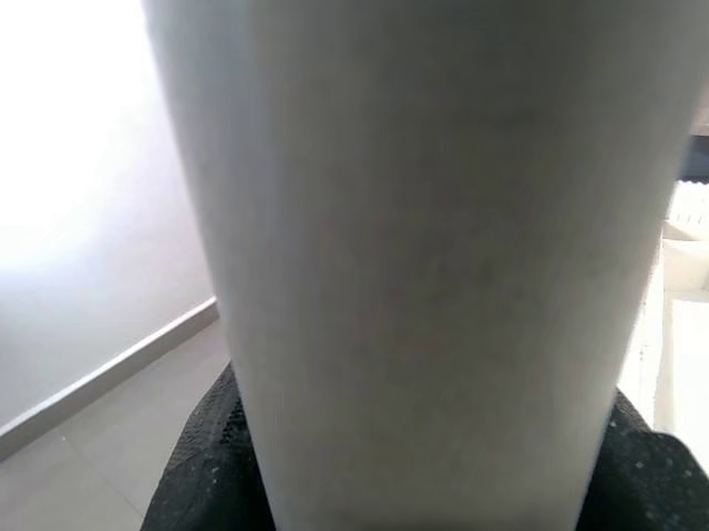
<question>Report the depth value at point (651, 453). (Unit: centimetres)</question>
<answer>6.1 centimeters.</answer>
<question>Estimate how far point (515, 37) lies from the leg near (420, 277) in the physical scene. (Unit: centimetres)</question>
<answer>2.3 centimeters.</answer>
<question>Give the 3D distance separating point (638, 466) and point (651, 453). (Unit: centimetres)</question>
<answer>0.3 centimeters.</answer>
